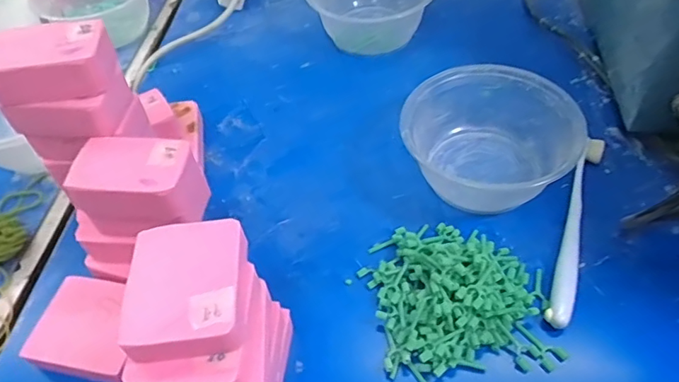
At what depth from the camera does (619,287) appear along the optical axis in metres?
0.364

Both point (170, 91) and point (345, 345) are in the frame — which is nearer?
point (345, 345)

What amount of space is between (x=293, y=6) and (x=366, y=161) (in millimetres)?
266

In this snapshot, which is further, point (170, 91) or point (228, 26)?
point (228, 26)

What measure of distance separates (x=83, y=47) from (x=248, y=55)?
0.884 feet

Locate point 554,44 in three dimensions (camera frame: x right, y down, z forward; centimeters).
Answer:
(22.3, -15.2, 54.4)

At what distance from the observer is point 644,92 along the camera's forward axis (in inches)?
16.56

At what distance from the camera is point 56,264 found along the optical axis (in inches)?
16.65

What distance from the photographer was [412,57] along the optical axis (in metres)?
0.561

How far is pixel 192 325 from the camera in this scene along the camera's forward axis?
0.825 feet

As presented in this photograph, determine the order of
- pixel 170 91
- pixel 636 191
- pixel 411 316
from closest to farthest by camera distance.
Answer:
pixel 411 316
pixel 636 191
pixel 170 91

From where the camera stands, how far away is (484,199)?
0.415 meters

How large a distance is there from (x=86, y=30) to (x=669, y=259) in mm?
432

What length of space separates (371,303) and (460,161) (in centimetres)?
15.8

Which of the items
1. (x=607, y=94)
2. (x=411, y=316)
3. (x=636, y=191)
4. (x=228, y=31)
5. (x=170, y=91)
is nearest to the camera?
(x=411, y=316)

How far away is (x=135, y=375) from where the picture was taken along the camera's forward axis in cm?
25.7

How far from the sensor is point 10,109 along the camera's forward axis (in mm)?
332

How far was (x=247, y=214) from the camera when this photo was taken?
438mm

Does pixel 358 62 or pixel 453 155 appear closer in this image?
pixel 453 155

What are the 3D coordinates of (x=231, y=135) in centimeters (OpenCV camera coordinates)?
(-10.3, -5.3, 50.0)

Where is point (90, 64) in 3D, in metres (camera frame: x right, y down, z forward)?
(-0.151, -0.077, 0.319)

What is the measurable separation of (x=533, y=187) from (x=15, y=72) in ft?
1.151

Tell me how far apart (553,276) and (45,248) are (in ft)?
1.339
